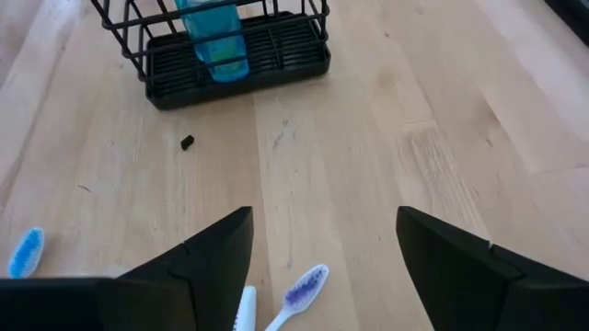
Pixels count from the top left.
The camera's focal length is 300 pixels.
1. Between point <572, 185> and point <185, 131>, how far is it in centimetres?
I'd say 28.6 cm.
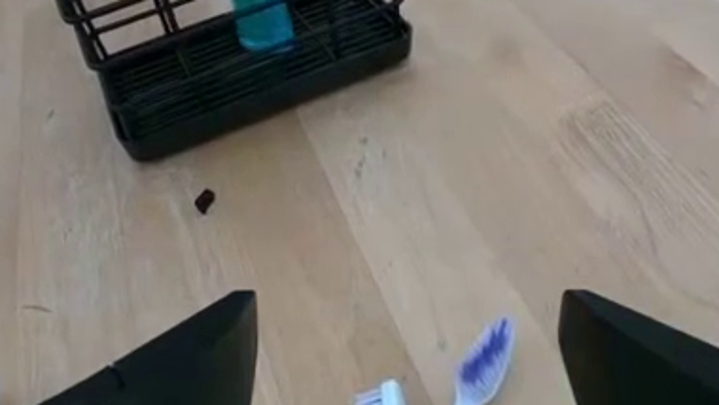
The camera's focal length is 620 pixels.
2. Between point <154, 277> and point <642, 156>, how far is it in centimetres?
I'd say 21.6 cm.
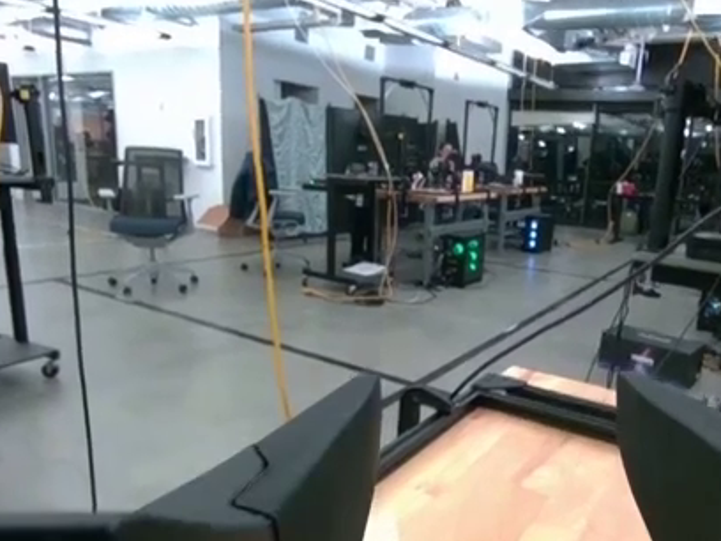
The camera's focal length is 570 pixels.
3. Between point <619, 234> and point <425, 336>, how far is it in centimetres?
I'd say 319.8 cm.
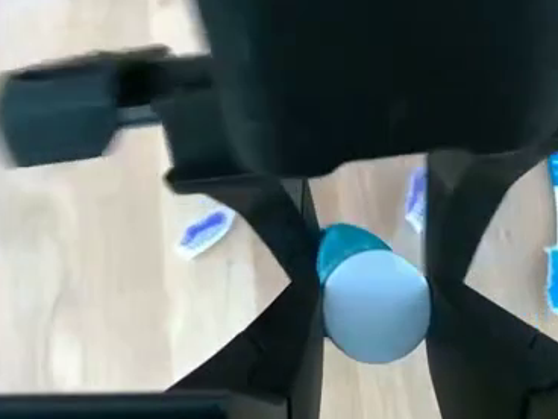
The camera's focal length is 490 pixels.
4. Between point <91, 318> and point <381, 233>, how far is it in centimetres?
I'd say 15.8 cm.
